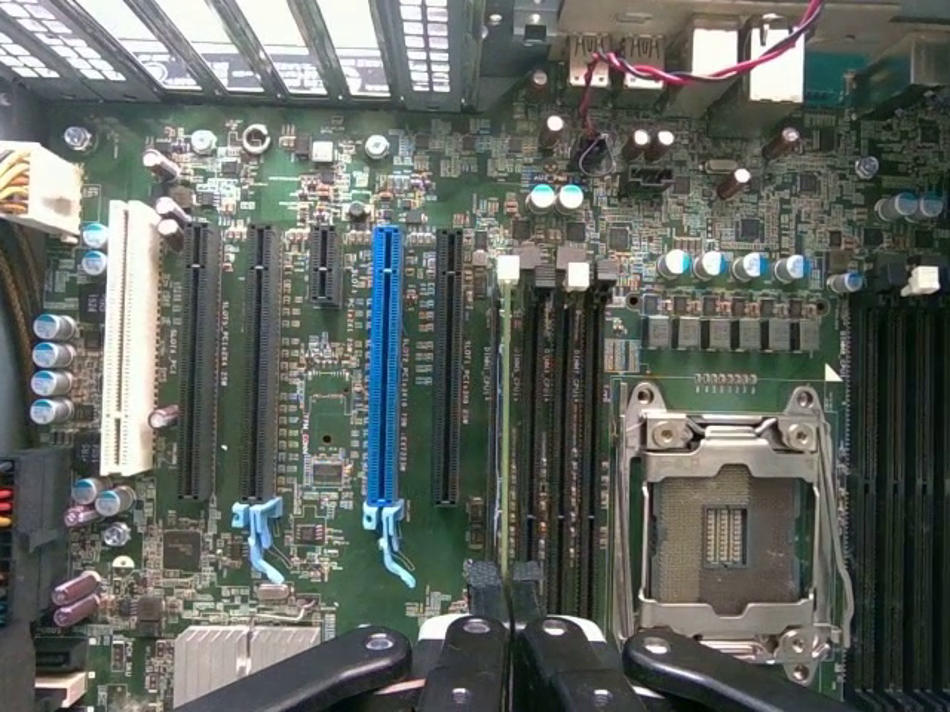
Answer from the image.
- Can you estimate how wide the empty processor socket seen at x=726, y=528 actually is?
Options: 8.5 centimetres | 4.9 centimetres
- 4.9 centimetres
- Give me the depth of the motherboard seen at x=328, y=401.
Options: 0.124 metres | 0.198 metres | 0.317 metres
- 0.198 metres
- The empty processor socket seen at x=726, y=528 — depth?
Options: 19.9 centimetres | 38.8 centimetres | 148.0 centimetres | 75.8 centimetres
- 19.9 centimetres
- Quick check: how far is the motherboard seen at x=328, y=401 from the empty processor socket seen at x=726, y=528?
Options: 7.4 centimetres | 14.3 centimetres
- 14.3 centimetres
